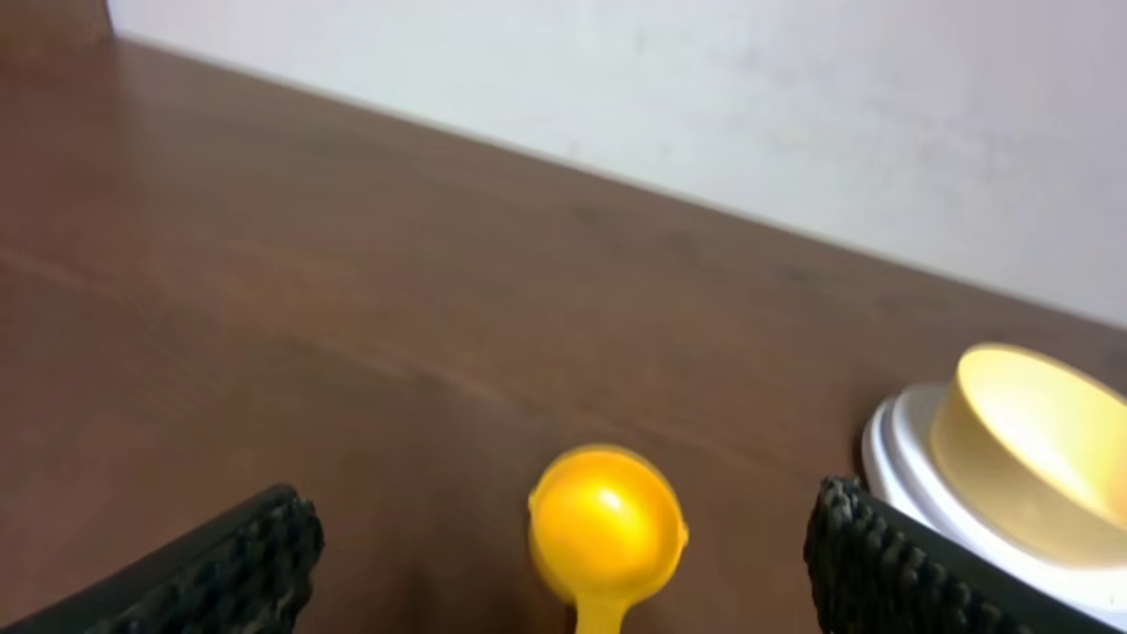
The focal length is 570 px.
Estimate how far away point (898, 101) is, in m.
0.52
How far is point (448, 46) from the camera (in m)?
0.55
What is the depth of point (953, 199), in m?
0.56
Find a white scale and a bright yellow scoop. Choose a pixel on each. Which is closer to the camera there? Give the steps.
White scale: at (906, 478), depth ≈ 30.1 cm
Bright yellow scoop: at (608, 539), depth ≈ 25.5 cm
Compare the depths: 25.5 < 30.1
Closer to the camera: bright yellow scoop
